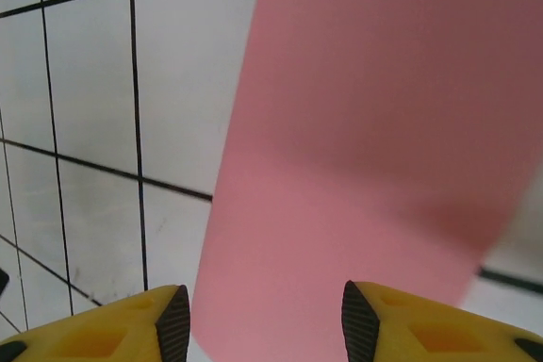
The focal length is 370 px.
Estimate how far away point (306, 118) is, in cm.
13.3
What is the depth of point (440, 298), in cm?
11.4
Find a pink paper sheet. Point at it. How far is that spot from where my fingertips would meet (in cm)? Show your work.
Where the fingertips would meet: pixel (266, 302), depth ≈ 9.3 cm
Pink paper sheet: pixel (395, 121), depth ≈ 11.4 cm
Ahead = object depth − fingertip depth = 11.4 − 9.3 = 2.1 cm
Right of the fingertips ≈ 4.0 cm
Down from the fingertips ≈ -4.8 cm
Distance = √(ahead² + right² + down²) = √(2.1² + 4.0² + (-4.8)²) = 6.6 cm
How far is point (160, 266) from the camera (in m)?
0.204
